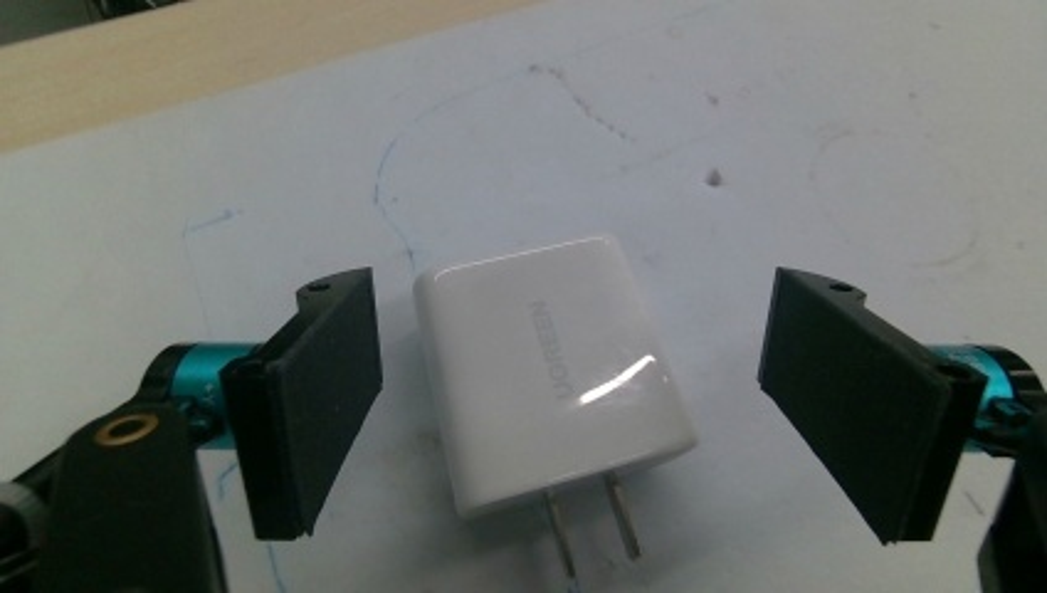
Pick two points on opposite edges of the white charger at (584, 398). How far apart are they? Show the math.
Physical size ~ 4.6 cm
Endpoints: (442, 428), (671, 380)
Size in the image = sqrt((671 - 442)**2 + (428 - 380)**2) = 234 px
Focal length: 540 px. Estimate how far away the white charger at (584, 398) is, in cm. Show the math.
Depth = focal length * physical size / size in the image = 540 * 4.6 / 234 = 10.6 cm
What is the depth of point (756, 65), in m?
0.186
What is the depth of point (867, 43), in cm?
19.4
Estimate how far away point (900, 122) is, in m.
0.176
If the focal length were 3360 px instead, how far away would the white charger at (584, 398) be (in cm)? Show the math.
Depth = focal length * physical size / size in the image = 3360 * 4.6 / 234 = 66.1 cm
